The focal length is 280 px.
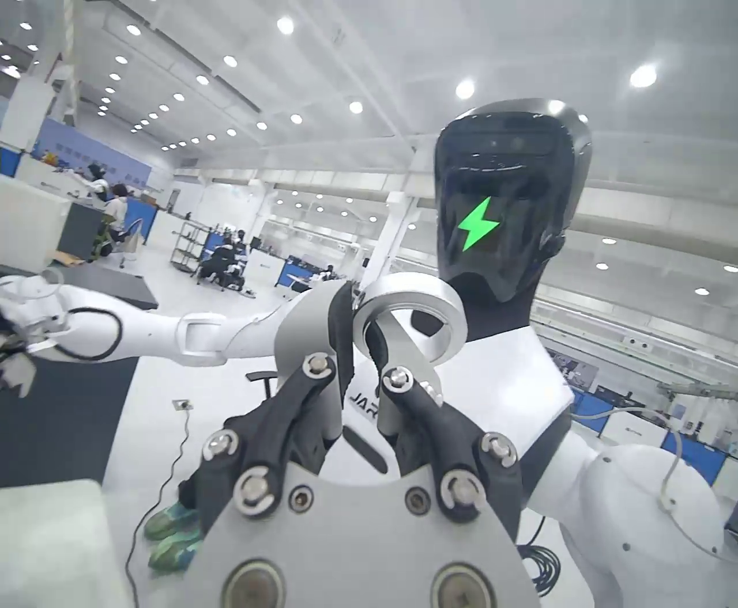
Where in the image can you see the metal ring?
(446,337)

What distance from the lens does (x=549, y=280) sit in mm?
6726

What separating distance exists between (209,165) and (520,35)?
7.931 metres

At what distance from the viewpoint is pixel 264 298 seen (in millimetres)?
6133

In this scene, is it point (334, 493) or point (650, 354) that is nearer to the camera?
point (334, 493)

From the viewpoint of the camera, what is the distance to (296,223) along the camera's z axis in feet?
26.339

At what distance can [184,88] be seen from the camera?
6106mm

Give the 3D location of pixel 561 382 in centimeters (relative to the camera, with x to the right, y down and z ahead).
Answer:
(22.4, 8.3, 29.7)

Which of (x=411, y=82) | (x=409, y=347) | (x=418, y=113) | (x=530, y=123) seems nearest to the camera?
(x=409, y=347)

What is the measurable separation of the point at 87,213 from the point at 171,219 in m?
3.196

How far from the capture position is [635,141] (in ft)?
12.402

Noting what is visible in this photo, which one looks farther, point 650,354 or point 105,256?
point 650,354

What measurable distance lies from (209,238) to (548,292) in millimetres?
7966

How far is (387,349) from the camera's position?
0.344 ft

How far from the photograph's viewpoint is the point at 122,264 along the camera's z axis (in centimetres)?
390.3

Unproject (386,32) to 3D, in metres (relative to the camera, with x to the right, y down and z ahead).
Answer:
(0.389, -3.935, 3.709)

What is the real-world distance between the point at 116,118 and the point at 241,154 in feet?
10.359

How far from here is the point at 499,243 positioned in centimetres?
30.7
